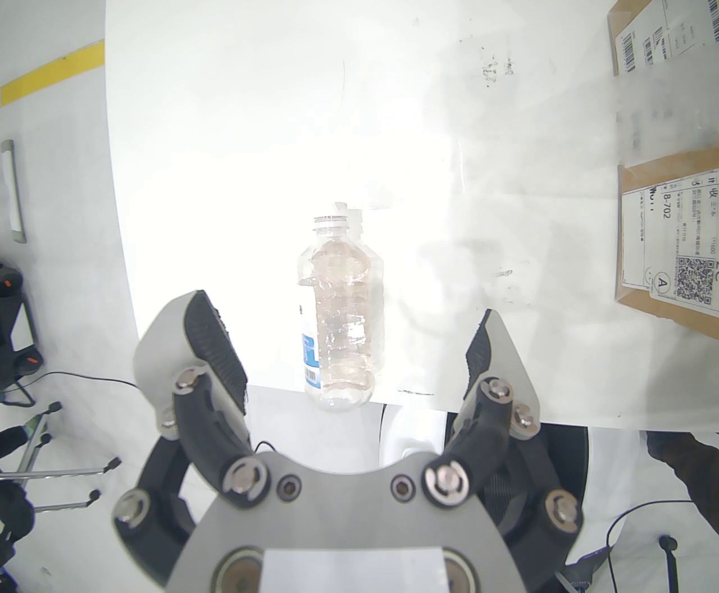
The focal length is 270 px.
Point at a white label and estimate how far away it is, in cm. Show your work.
Position in the image: (308, 305)
Opposite edges: (306, 286), (312, 390)
Size in pixels = sqrt((312 - 306)^2 + (390 - 286)^2) = 104 px
True size ≈ 9.3 cm
Depth = focal length * true size / size in pixels = 270 * 9.3 / 104 = 24.1 cm
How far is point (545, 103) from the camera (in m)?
0.201
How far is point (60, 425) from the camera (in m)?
1.435
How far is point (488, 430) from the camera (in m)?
0.076
